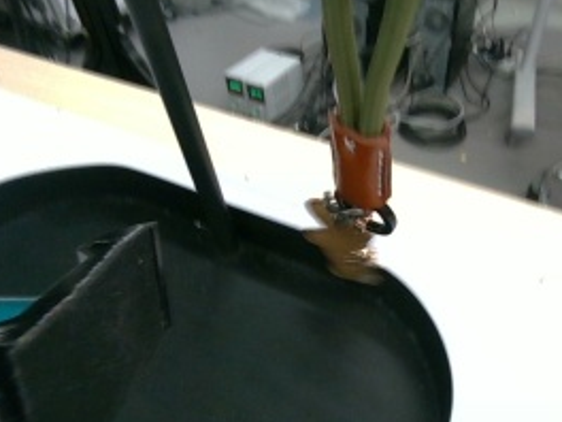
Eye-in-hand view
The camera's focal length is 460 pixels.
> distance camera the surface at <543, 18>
approximately 138.8 cm
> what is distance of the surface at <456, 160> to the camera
approximately 139.5 cm
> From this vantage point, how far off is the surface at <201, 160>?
approximately 22.2 cm
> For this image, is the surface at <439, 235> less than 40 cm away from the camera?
yep
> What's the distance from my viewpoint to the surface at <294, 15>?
approximately 216.6 cm
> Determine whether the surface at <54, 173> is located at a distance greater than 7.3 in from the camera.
yep
